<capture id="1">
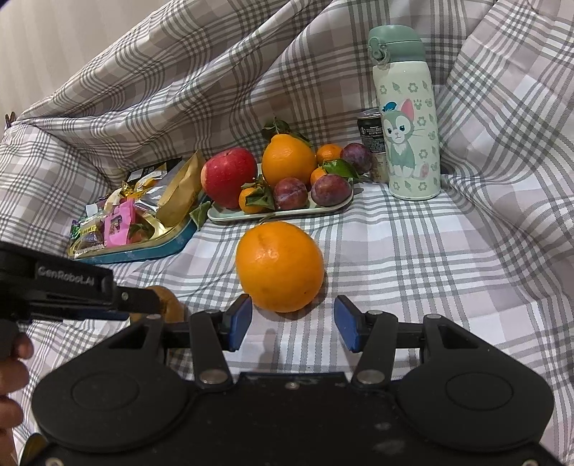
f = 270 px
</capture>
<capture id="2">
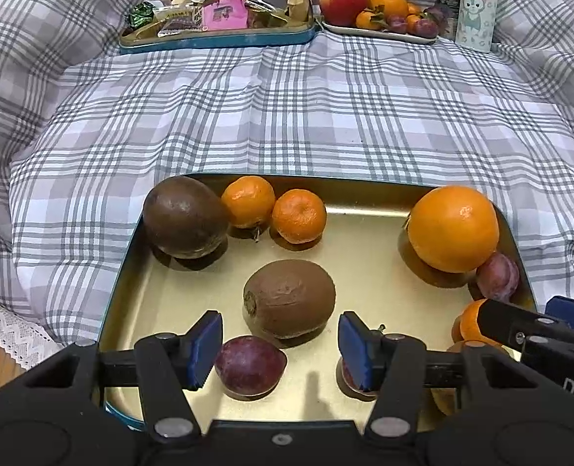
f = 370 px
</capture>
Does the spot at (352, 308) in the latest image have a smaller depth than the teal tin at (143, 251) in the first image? Yes
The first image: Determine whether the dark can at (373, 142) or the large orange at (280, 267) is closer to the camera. The large orange
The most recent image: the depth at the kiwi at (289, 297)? 22.4 cm
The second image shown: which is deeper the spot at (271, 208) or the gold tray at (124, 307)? The spot at (271, 208)
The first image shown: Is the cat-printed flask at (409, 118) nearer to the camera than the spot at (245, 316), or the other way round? The spot at (245, 316)
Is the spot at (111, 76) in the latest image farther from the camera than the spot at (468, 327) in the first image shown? Yes
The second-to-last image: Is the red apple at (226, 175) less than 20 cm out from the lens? No
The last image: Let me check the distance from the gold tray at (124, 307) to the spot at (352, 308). 16.8 cm
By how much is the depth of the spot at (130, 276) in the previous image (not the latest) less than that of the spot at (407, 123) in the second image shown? 7.6 cm
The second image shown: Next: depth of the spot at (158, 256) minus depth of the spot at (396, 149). -5.9 cm
